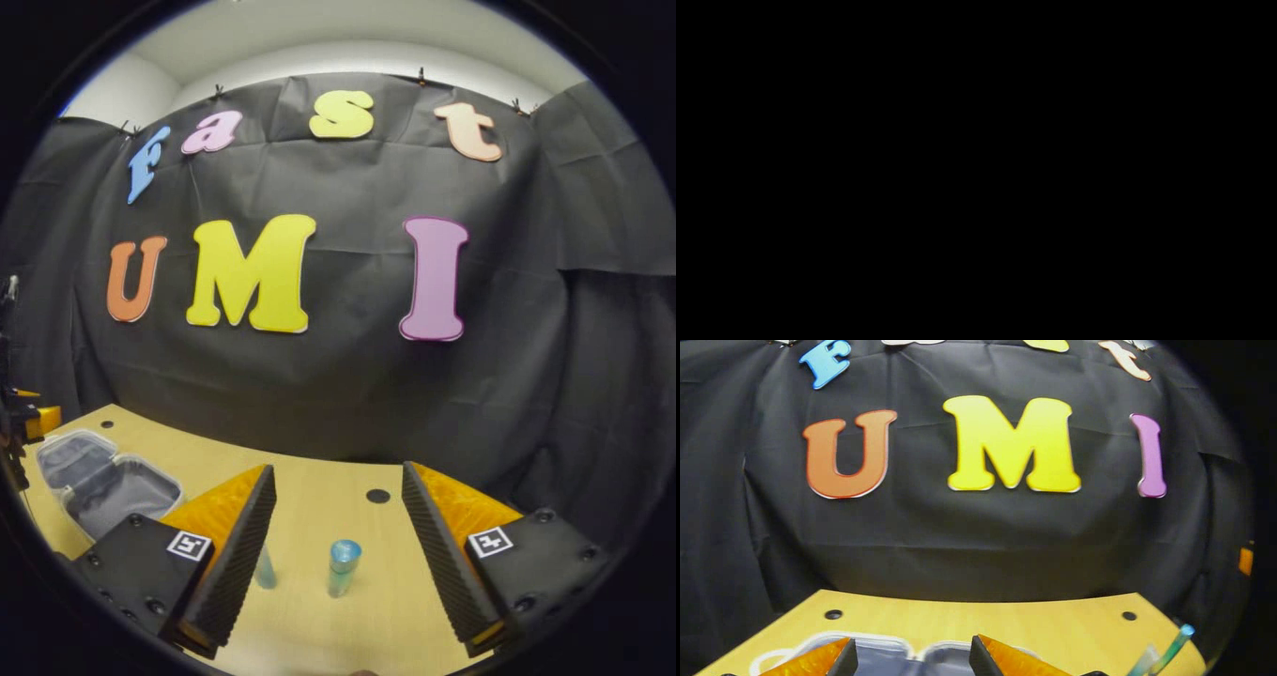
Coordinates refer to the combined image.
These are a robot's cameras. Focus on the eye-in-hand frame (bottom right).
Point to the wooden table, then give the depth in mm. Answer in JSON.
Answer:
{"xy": [1072, 626], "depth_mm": 459}

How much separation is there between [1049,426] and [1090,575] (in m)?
0.459

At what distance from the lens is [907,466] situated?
1.792 feet

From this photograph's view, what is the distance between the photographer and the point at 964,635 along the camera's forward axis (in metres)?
0.419

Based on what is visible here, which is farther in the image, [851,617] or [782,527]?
[782,527]

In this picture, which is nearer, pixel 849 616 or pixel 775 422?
pixel 849 616

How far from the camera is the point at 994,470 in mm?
549

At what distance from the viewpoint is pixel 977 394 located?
1.786ft

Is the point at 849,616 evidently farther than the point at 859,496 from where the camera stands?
No

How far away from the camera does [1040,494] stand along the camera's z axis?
0.553 meters

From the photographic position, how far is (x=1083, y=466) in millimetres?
555

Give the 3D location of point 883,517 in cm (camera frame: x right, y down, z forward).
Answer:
(-24.0, 2.5, 54.7)

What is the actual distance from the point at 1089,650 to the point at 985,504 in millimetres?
453

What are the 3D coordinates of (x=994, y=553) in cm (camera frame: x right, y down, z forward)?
(4.3, 12.4, 55.8)

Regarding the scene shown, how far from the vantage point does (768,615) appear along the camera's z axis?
448mm

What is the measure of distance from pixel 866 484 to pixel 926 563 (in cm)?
28.1

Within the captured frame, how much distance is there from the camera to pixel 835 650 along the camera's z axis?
0.089 m

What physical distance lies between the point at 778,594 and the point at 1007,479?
2.751 feet
